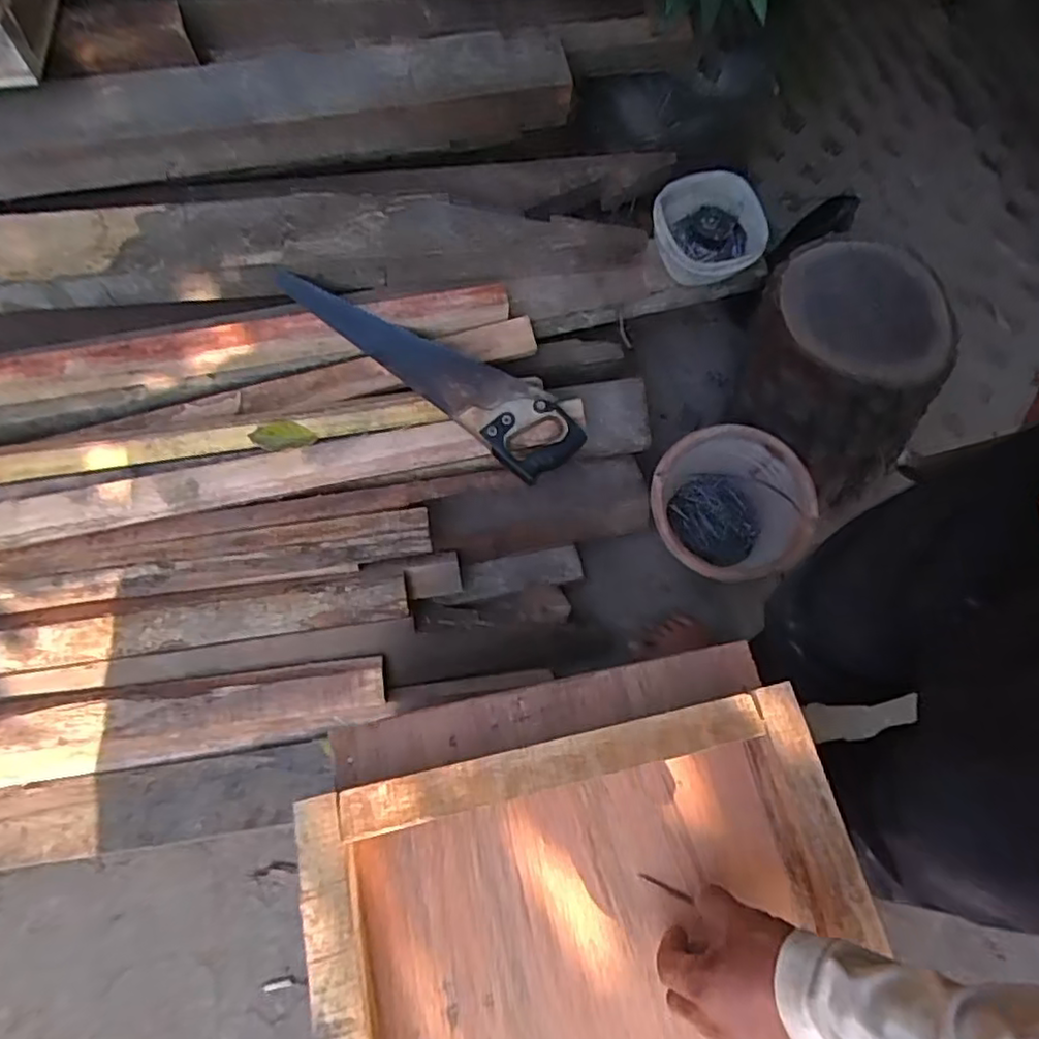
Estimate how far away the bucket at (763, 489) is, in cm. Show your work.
Edges: (650, 503), (818, 503)
True size ≈ 27.9 cm
Size in pixels = 818 - 650 = 168 px
Focal length ≈ 680 px
Depth = focal length × true size / size in pixels = 680 × 27.9 / 168 = 112.9 cm
